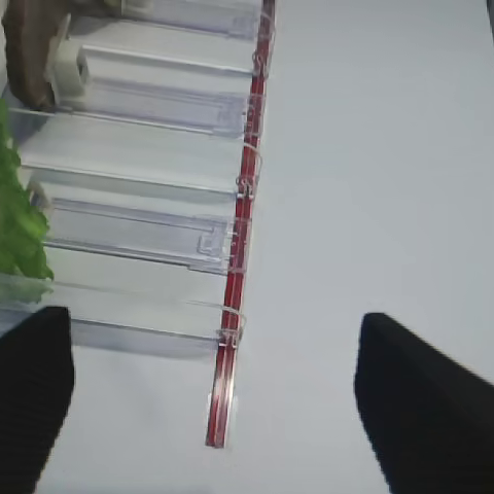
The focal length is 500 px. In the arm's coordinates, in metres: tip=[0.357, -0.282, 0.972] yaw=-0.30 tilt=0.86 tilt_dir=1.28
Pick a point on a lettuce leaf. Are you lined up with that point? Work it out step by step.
Lettuce leaf: pixel (14, 226)
Going straight down, the gripper lands at: (220, 425)
Offset right in the picture ≈ -0.103 m
Offset up in the picture ≈ 0.082 m
Picture right, in the arm's axes = (cos(yaw), sin(yaw)) = (cos(-0.30), sin(-0.30)) = (0.955, -0.296)
Picture up, in the arm's axes = (-sin(yaw), cos(yaw)) = (0.296, 0.955)
Move = offset right · picture right + offset up · picture up = -0.103 · (0.955, -0.296) + 0.082 · (0.296, 0.955) = (-0.074, 0.109) m
New position = tip + move = (0.357, -0.282) + (-0.074, 0.109) = (0.283, -0.173) m
Distance to move = √((-0.074)² + 0.109²) = 0.132 m
Lined up (within 0.02 m)? 0.132 ≥ 0.02, so no
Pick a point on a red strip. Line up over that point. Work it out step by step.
Red strip: pixel (226, 352)
Going straight down, the gripper lands at: (220, 425)
Offset right in the picture ≈ 0.003 m
Offset up in the picture ≈ 0.040 m
Picture right, in the arm's axes = (cos(yaw), sin(yaw)) = (cos(-0.30), sin(-0.30)) = (0.955, -0.296)
Picture up, in the arm's axes = (-sin(yaw), cos(yaw)) = (0.296, 0.955)
Move = offset right · picture right + offset up · picture up = 0.003 · (0.955, -0.296) + 0.040 · (0.296, 0.955) = (0.015, 0.037) m
New position = tip + move = (0.357, -0.282) + (0.015, 0.037) = (0.372, -0.245) m
Distance to move = √(0.015² + 0.037²) = 0.040 m
Lined up already (within 0.02 m)? 0.040 ≥ 0.02, so no
